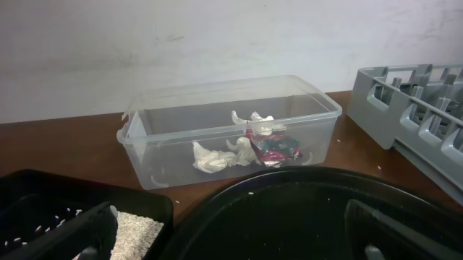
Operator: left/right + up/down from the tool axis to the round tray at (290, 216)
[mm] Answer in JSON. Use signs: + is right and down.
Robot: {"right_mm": 74, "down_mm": 154}
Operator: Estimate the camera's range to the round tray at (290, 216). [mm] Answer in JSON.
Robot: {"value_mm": 294}
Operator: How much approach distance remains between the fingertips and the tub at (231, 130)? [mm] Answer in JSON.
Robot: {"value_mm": 206}
